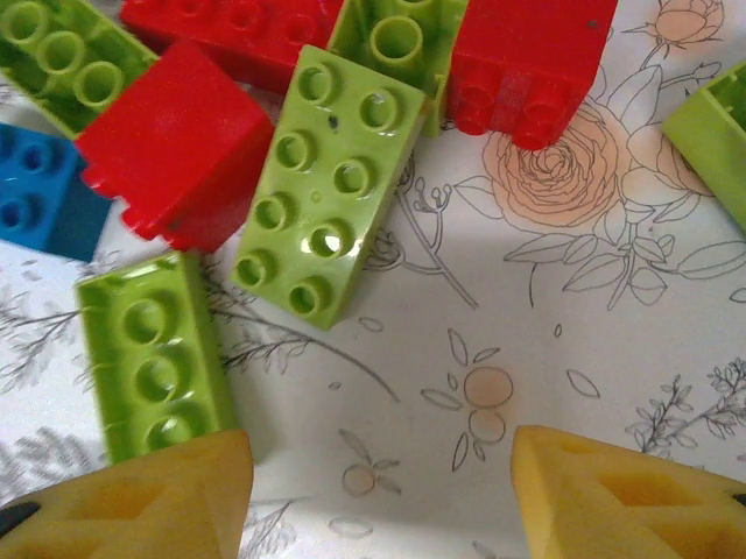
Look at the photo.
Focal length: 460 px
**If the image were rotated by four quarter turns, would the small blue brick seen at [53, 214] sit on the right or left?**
left

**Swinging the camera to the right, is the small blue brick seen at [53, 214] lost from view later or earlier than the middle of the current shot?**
earlier

